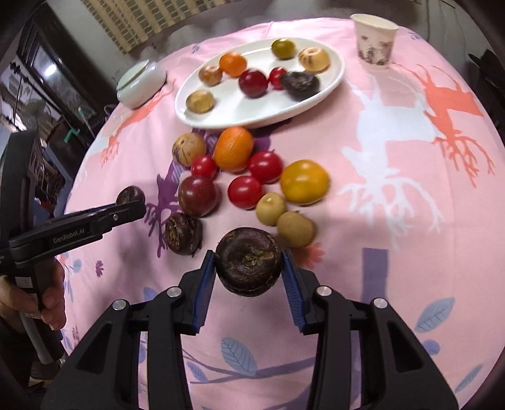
**Question:** Fingers open to 0.8 inches. Is the yellow tomato at [305, 181] too wide for them?
**Answer:** yes

**Question:** Hey, the place where the yellow tomato at [305, 181] is: how would the similar dark fruit at [248, 265] have to move to get there, in the camera's left/right, up/down and forward/back? No need to be exact.
**Answer:** right by 2 inches, up by 2 inches, forward by 1 inch

